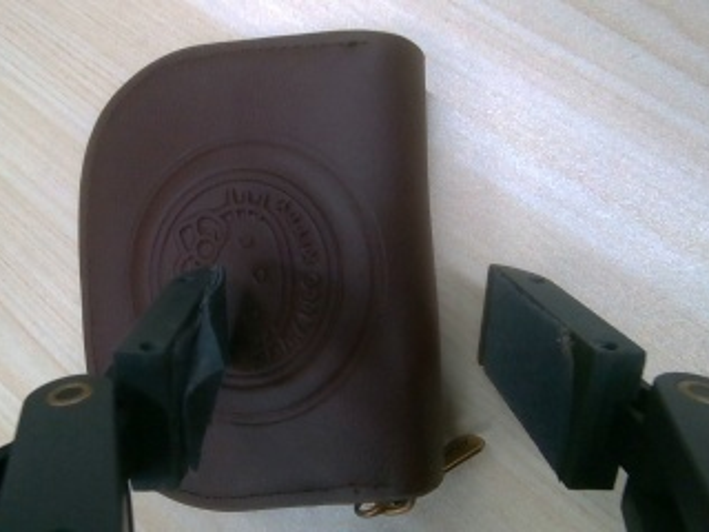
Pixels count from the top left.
Input: camera to the surface at (x=295, y=275) distance pls
In cm, please. Answer in JSON.
Output: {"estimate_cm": 11.3}
Input: camera to the brown pouch near (x=269, y=222) distance pls
In cm, please. Answer in JSON.
Output: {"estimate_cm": 11.4}
Input: camera to the surface at (x=402, y=231) distance pls
In cm, please. Answer in JSON.
Output: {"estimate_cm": 11.1}
Input: camera to the surface at (x=577, y=229) distance pls
In cm, please. Answer in JSON.
Output: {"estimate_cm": 11.5}
Input: camera to the surface at (x=477, y=502) distance pls
In cm, please. Answer in JSON.
Output: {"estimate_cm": 12.0}
Input: camera to the surface at (x=550, y=446) distance pls
In cm, please. Answer in JSON.
Output: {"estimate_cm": 7.8}
Input: Give me the depth of the surface at (x=134, y=415). In cm, please. Answer in JSON.
Output: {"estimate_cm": 6.6}
